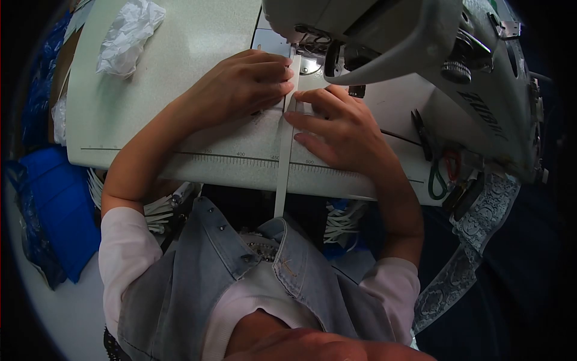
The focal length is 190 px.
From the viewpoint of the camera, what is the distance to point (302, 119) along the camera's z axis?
0.21 meters

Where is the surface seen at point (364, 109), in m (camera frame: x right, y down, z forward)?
(0.093, -0.087, 0.198)

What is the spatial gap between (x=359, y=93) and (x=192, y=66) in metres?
0.23

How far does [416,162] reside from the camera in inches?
11.09

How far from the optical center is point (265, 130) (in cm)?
24.7

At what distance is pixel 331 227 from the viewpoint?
2.789 ft

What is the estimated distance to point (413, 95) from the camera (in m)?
0.24

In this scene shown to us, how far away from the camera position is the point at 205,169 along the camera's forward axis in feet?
0.85

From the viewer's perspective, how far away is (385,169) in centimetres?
21.7

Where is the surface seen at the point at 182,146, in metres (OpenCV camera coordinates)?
(-0.158, -0.053, 0.240)

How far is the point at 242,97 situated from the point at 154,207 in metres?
0.84

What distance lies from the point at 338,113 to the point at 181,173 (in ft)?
0.80

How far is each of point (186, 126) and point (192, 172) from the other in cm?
10.3

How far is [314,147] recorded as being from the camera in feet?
0.74

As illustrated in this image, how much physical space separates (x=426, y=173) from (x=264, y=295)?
14.35 inches

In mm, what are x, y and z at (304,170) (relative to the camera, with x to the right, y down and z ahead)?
(25, -16, 273)

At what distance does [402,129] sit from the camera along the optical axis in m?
0.26

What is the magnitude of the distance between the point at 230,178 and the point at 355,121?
0.19m
